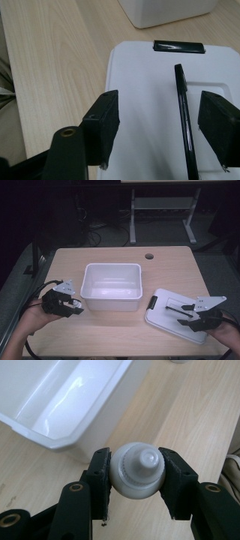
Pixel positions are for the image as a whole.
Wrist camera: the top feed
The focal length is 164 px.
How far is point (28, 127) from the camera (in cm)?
18.1
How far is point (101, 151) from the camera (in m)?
0.074
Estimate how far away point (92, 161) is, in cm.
7.5
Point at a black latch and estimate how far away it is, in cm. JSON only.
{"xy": [178, 46], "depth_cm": 21.4}
